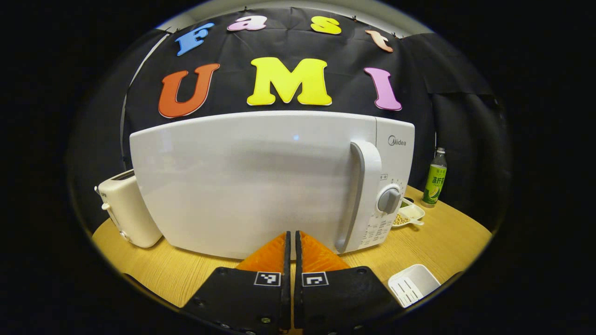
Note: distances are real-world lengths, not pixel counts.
Give an estimate of the distance between the point at <219, 118> and the point at <374, 213>.
around 22.9 cm

How far do you reckon the point at <350, 236> is from the point at <270, 190>?
around 11.0 cm

In this picture, how far from the camera is the point at <374, 213>?
around 17.8 cm

The point at <301, 157> is how far from the camera?
around 14.3 cm

For the log: distance between the point at <301, 157> and the point at <335, 237>?
around 13.5 cm

Between the point at <219, 118> and the point at <335, 237>, how much farther out is the latter?
around 5.7 cm

